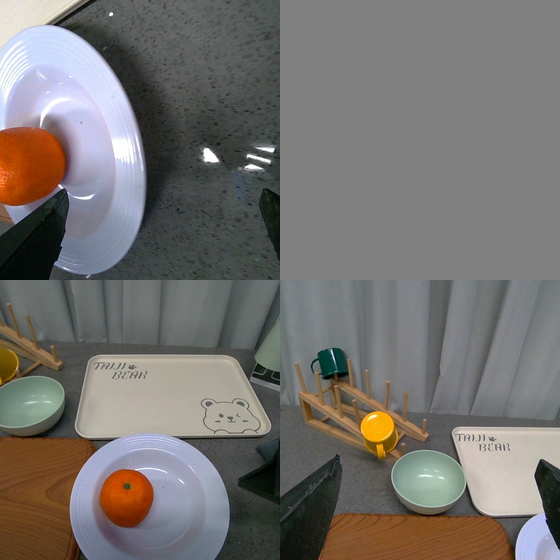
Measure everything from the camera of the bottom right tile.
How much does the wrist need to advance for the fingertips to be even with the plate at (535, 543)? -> approx. 13.7 cm
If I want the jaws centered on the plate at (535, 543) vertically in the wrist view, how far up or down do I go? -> down by 27.2 cm
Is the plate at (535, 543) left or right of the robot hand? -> right
